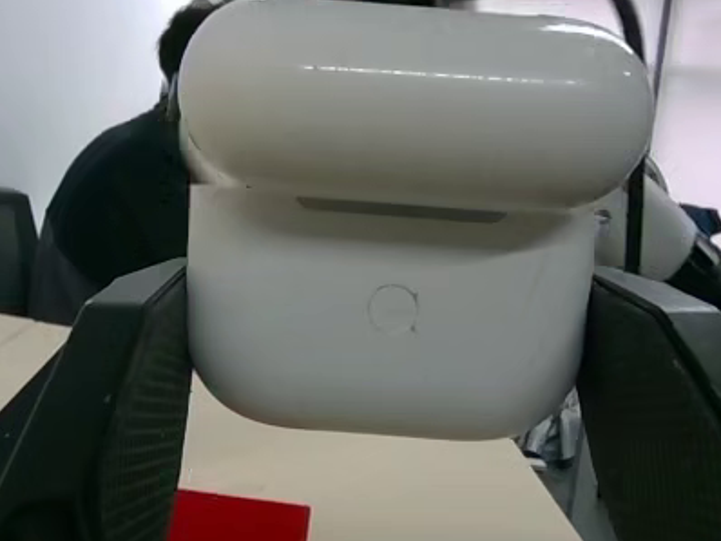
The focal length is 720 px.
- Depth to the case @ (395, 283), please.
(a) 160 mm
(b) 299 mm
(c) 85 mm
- c
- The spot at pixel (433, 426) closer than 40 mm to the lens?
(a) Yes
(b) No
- b
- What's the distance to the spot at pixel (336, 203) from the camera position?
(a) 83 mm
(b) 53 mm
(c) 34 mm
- a
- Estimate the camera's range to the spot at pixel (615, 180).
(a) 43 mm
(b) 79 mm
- b
